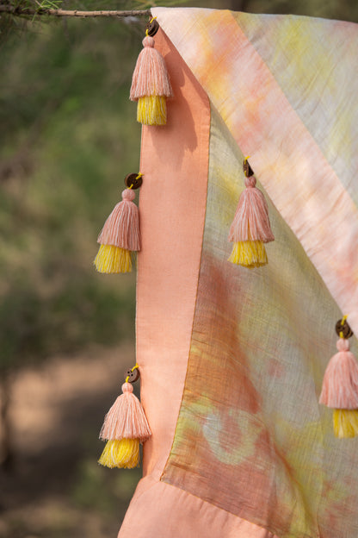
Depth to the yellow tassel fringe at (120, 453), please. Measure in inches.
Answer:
29.9
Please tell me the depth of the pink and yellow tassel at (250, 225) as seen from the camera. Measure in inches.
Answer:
26.8
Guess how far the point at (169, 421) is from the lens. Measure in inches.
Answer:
29.8
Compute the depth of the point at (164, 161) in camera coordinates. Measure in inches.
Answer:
30.0
